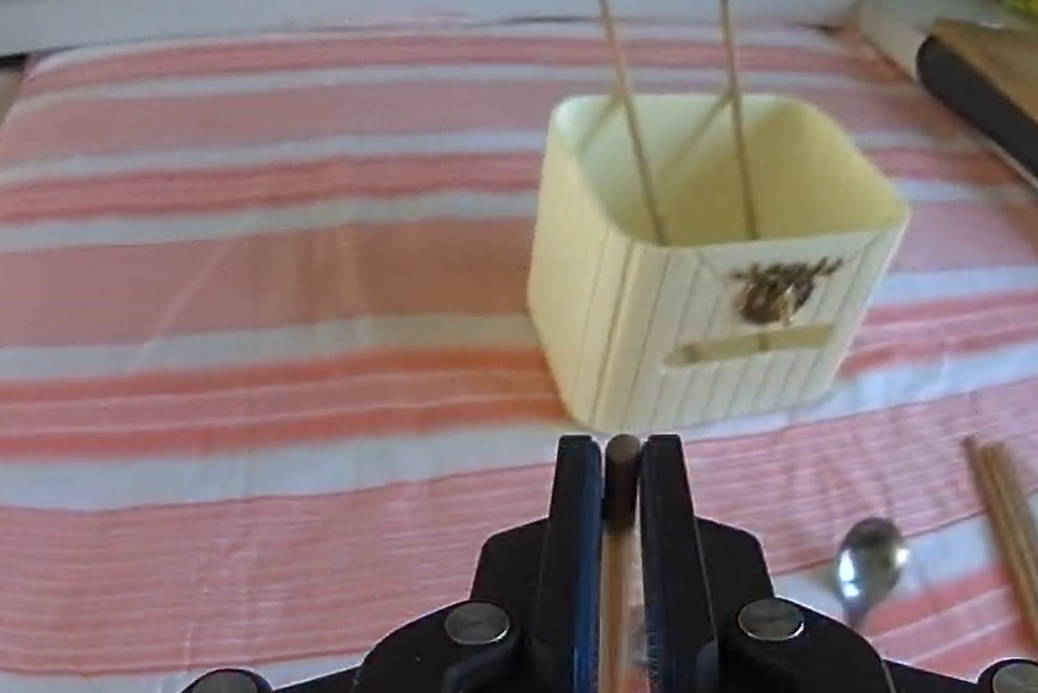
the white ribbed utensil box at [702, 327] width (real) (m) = 0.18
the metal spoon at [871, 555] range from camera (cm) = 35
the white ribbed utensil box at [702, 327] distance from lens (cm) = 37
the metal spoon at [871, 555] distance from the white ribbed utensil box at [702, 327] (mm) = 136
